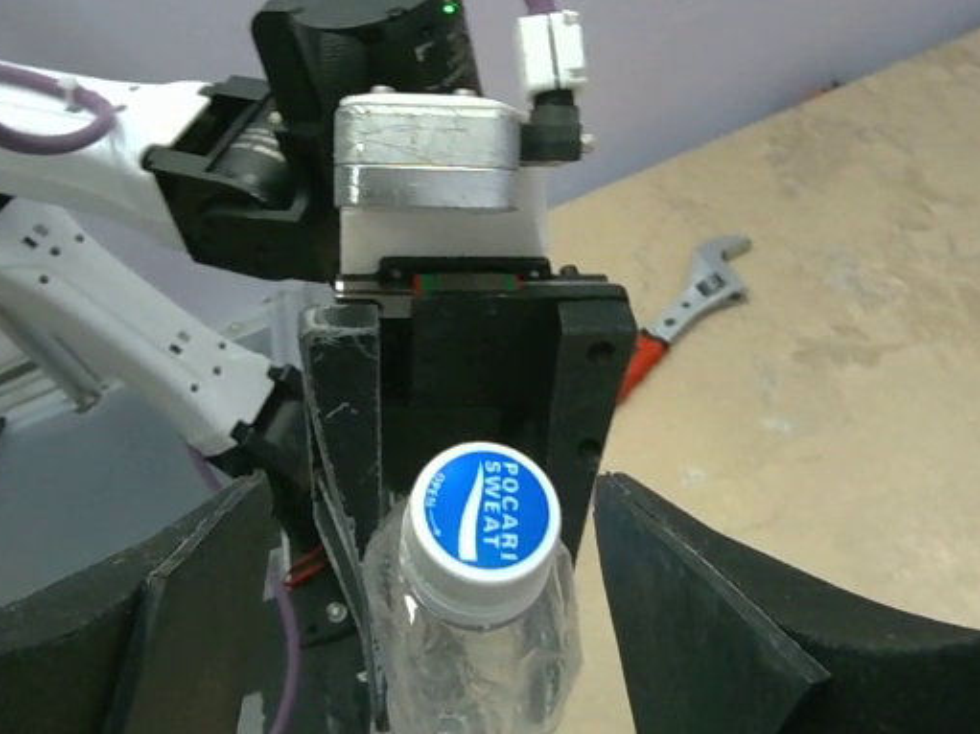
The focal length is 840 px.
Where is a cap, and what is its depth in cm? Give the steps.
Position in the image: (484, 508)
Endpoints: (462, 623), (498, 444)
Size in the image = √((498 - 462)² + (623 - 444)²) = 183 px
Physical size ≈ 3.4 cm
Distance = focal length × physical size / size in the image = 840 × 3.4 / 183 = 15.6 cm
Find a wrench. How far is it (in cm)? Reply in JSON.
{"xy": [716, 288], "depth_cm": 67.5}
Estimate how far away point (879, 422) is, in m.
0.556
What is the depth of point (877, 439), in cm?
54.8
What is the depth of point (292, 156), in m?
0.313
